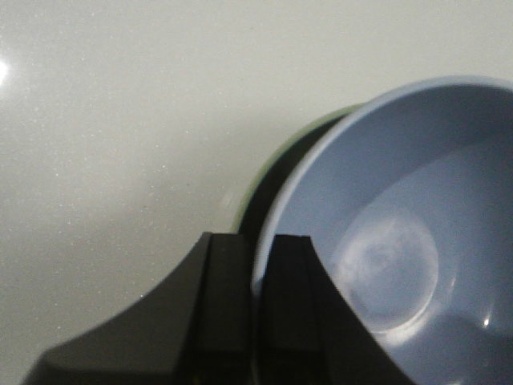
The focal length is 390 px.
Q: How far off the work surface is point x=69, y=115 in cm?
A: Measured up from the work surface, point x=69, y=115 is at 0.0 centimeters.
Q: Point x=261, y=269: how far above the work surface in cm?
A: Relative to the work surface, the height of point x=261, y=269 is 9.8 centimeters.
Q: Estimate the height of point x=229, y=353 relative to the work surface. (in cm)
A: Measured up from the work surface, point x=229, y=353 is at 12.3 centimeters.
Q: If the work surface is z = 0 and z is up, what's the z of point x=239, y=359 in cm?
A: Measured up from the work surface, point x=239, y=359 is at 12.3 centimeters.
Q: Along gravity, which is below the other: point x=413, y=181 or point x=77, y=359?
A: The one that's lower is point x=413, y=181.
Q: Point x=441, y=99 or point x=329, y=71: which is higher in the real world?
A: Of point x=441, y=99 and point x=329, y=71, point x=441, y=99 is higher.
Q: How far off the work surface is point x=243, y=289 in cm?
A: Point x=243, y=289 is 10.8 centimeters above the work surface.
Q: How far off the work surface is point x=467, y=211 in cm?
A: Measured up from the work surface, point x=467, y=211 is at 5.2 centimeters.
